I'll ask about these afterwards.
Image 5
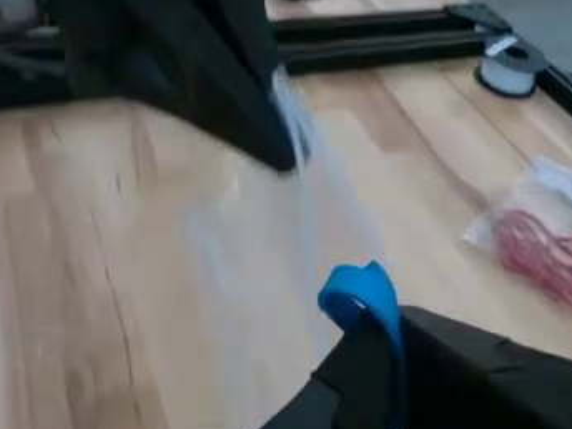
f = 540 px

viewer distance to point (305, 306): 13.2 inches
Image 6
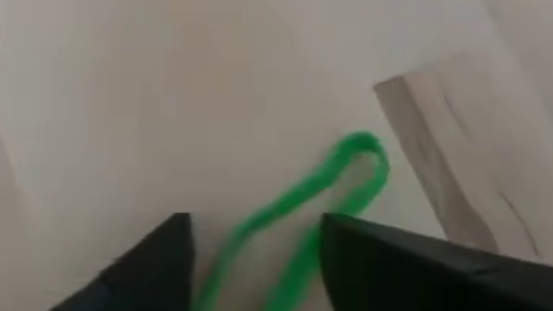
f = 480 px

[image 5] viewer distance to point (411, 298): 13.7 inches
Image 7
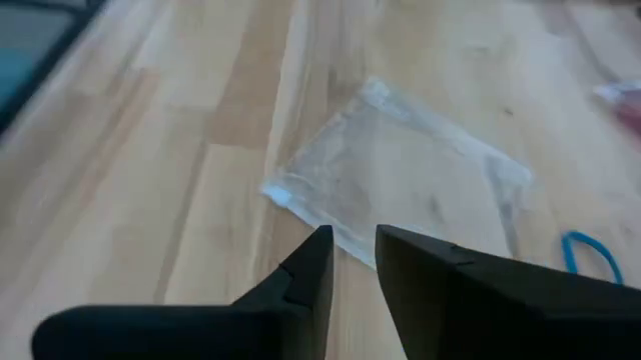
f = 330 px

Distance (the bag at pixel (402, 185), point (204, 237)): 5.7 inches
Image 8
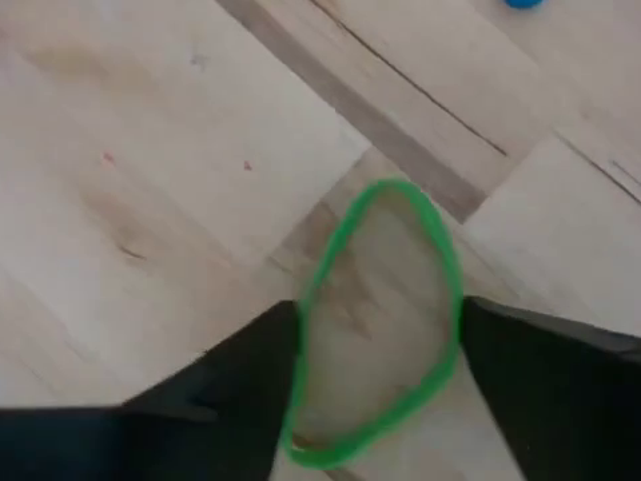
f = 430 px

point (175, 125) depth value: 4.4 inches
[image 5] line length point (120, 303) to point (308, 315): 4.4 inches
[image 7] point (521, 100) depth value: 12.5 inches
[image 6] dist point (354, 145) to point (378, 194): 0.5 inches
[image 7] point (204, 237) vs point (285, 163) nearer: Point (204, 237)
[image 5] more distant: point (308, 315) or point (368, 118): Point (368, 118)
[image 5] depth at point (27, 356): 11.7 inches
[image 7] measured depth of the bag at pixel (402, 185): 9.7 inches
